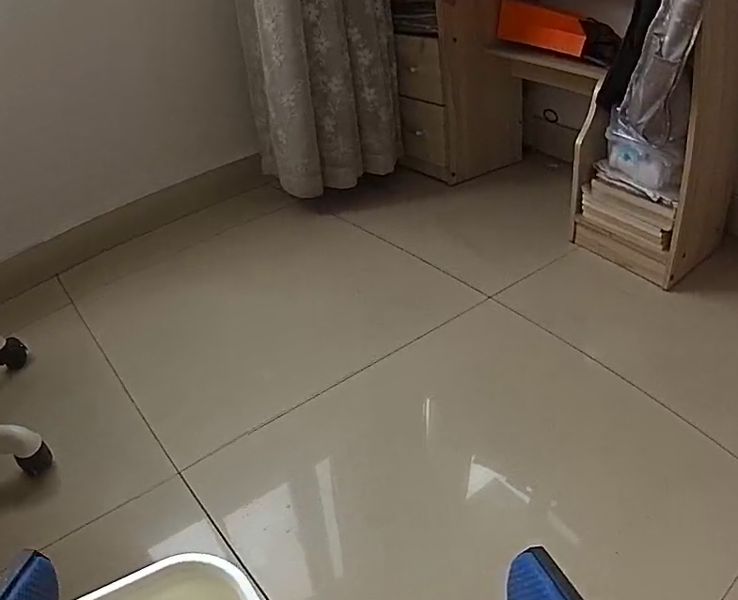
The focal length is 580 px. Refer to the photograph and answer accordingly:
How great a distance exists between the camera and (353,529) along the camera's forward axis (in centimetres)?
64.5

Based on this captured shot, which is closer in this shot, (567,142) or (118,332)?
(118,332)

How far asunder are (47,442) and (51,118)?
0.74 m

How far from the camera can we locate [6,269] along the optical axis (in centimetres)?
115.2

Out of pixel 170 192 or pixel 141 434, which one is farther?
pixel 170 192

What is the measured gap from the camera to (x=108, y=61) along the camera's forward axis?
1141 millimetres

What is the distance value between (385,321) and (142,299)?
1.613 feet

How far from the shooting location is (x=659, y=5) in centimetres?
77.5

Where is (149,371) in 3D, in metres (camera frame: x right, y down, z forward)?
(-0.361, 0.114, 0.907)

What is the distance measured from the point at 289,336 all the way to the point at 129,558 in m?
0.46

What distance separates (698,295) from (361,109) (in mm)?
819

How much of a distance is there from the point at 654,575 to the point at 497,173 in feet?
3.67

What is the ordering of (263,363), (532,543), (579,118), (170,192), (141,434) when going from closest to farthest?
(532,543) → (141,434) → (263,363) → (170,192) → (579,118)

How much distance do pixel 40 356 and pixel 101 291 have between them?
21.8 centimetres

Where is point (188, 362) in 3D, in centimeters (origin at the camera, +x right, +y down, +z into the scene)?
(-29.7, 10.0, 92.2)

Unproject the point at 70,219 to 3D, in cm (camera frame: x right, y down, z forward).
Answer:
(-68.9, -21.2, 123.0)

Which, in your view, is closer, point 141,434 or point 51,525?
point 51,525

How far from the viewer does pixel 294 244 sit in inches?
47.84

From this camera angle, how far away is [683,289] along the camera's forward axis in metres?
1.02

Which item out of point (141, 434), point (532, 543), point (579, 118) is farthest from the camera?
point (579, 118)

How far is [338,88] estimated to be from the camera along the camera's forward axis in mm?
1204

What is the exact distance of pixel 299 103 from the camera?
1.19 metres

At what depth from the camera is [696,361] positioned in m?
0.85
